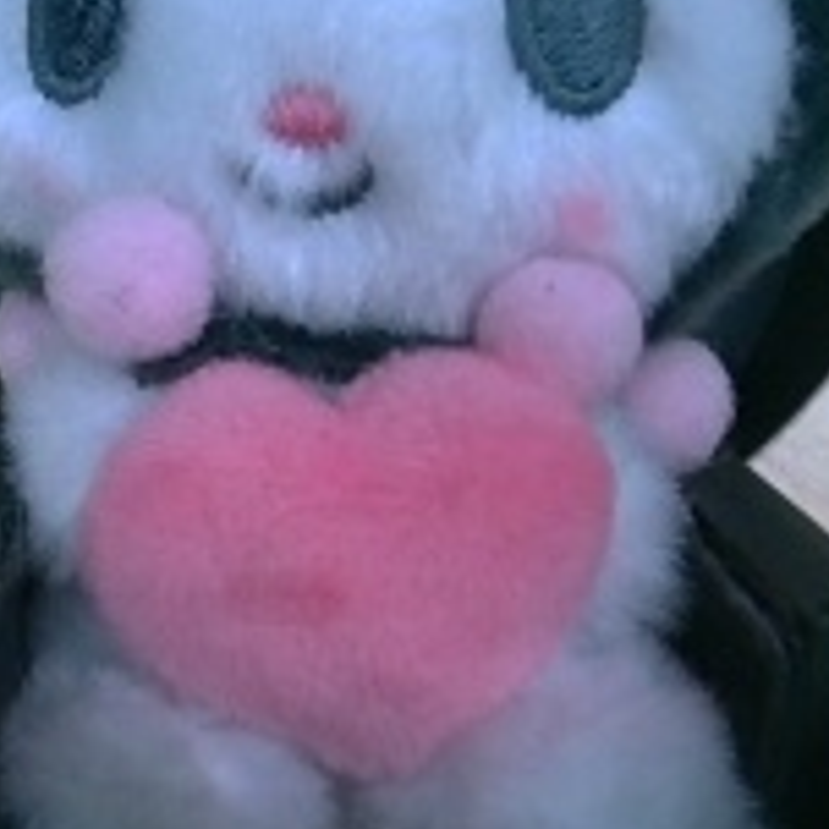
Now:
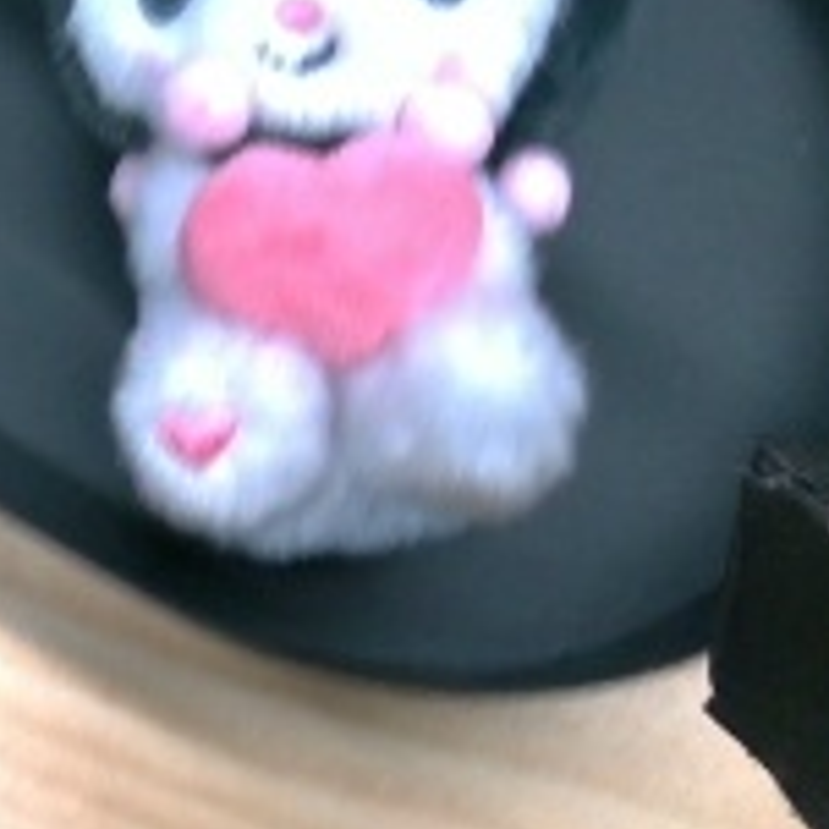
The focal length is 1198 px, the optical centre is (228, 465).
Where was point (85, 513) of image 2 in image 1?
hidden
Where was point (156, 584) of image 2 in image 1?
hidden
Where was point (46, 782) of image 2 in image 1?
hidden
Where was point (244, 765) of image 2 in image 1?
hidden
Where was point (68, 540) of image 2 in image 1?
hidden
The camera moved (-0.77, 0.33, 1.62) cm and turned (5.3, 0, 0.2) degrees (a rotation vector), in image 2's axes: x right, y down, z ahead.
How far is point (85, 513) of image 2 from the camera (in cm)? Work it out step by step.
Match in image 1: hidden, so can't triangulate
Depth by eye ≈ 16.7 cm
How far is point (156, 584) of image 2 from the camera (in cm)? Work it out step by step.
Match in image 1: hidden, so can't triangulate
Depth by eye ≈ 16.3 cm
